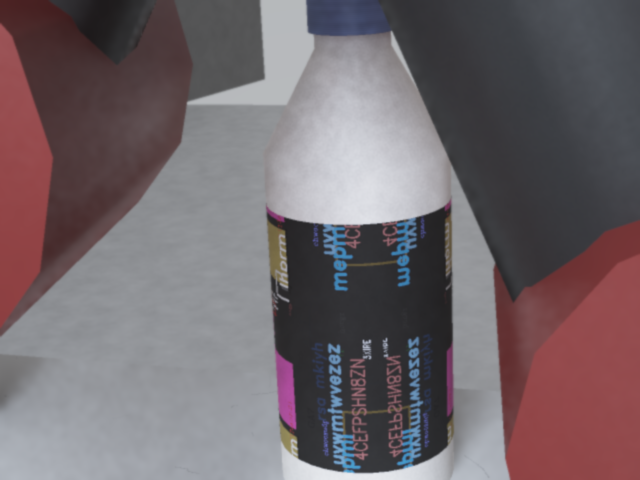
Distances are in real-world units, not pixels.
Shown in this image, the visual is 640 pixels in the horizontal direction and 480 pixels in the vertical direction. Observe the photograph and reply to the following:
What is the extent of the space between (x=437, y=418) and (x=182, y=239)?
2.684 metres

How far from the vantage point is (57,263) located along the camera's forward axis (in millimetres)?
227

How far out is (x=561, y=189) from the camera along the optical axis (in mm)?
213

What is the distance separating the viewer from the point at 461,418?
45.6 cm

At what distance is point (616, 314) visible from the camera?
19.9 cm

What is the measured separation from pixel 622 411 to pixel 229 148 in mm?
3928

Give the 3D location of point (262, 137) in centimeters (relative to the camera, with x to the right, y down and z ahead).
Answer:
(-22.0, -39.2, 425.2)

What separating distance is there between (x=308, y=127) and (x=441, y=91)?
14.1 cm

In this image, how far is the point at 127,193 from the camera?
26.5 centimetres

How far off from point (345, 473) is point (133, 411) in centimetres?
12.5

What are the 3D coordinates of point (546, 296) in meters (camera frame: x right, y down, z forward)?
(0.045, 0.011, 0.219)

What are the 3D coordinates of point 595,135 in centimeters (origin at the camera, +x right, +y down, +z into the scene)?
(5.1, -1.9, 20.6)

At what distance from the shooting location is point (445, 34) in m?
0.214

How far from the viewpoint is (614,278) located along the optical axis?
19.7cm

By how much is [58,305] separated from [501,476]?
7.499 ft

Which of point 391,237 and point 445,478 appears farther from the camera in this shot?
point 445,478

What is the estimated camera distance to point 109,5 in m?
0.230

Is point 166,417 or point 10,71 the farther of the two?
point 166,417

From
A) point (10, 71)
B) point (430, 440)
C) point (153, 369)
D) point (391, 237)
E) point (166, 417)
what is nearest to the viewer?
point (10, 71)

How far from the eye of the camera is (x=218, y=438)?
0.449 metres

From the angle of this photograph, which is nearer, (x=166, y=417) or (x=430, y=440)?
(x=430, y=440)

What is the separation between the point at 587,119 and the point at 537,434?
0.059m

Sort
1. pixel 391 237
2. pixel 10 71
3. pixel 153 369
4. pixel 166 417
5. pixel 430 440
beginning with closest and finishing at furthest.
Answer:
pixel 10 71 → pixel 391 237 → pixel 430 440 → pixel 166 417 → pixel 153 369
